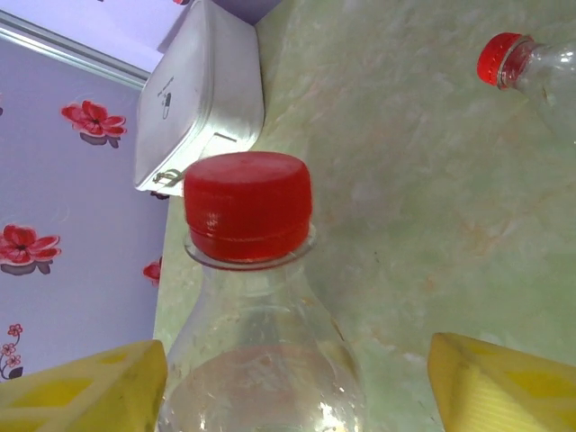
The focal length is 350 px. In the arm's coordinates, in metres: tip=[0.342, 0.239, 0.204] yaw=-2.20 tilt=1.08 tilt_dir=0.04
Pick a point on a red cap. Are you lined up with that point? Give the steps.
Red cap: at (247, 205)
Where the gripper would land if lowered vertically: (297, 353)
Offset right in the image ≈ 0.020 m (measured in the arm's xy plane; from this camera angle, the point appears left of the landing spot)
Offset up in the image ≈ 0.029 m
Image right, in the arm's axes = (cos(yaw), sin(yaw)) = (cos(-2.20), sin(-2.20)) = (-0.589, -0.808)
Image up, in the arm's axes = (-sin(yaw), cos(yaw)) = (0.808, -0.589)
Move = offset right · image right + offset up · image up = 0.020 · (-0.589, -0.808) + 0.029 · (0.808, -0.589) = (0.012, -0.033) m
Goal = tip + move = (0.342, 0.239) + (0.012, -0.033) = (0.354, 0.206) m
Length of the move = √(0.012² + (-0.033)²) = 0.035 m
Lined up (within 0.02 m)? 0.035 ≥ 0.02, so no
